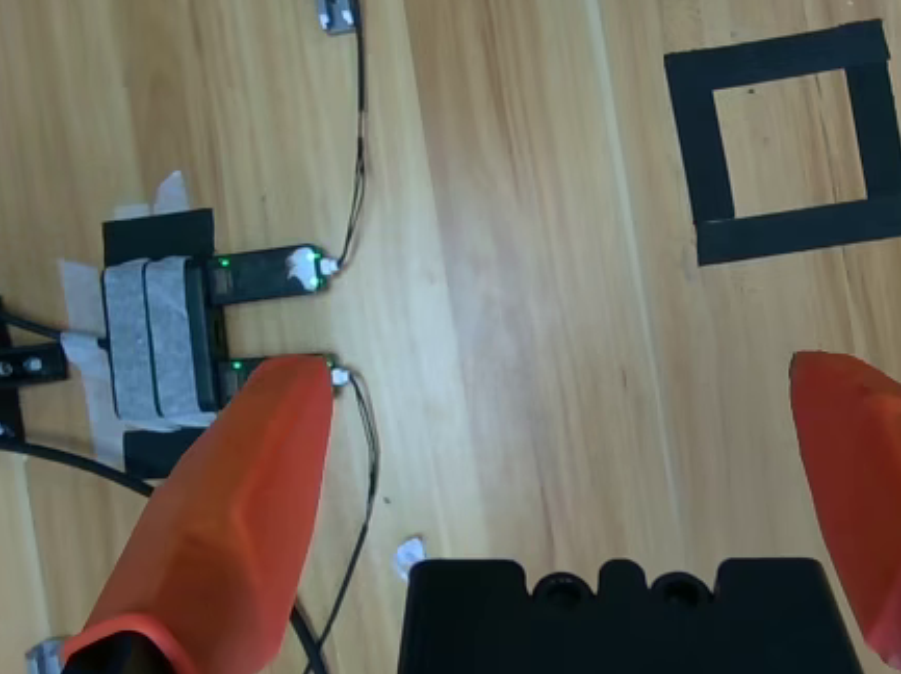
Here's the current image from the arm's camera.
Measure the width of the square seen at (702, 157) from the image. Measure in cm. 10.1
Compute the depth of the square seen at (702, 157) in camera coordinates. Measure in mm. 386
